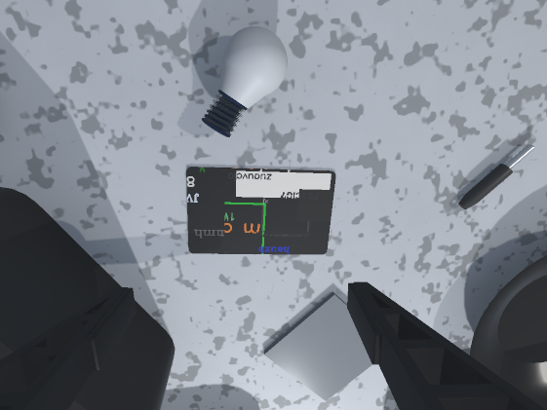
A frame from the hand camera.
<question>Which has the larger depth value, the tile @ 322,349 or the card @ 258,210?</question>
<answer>tile</answer>
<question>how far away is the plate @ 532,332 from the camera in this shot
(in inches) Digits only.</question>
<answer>9.2</answer>
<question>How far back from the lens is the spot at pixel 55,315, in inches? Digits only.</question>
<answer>5.6</answer>
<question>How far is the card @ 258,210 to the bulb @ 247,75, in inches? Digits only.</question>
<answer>3.1</answer>
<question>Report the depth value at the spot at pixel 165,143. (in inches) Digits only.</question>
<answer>6.7</answer>
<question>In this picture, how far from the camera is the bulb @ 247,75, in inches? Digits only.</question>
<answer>5.4</answer>
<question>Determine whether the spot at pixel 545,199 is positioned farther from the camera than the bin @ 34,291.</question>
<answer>yes</answer>
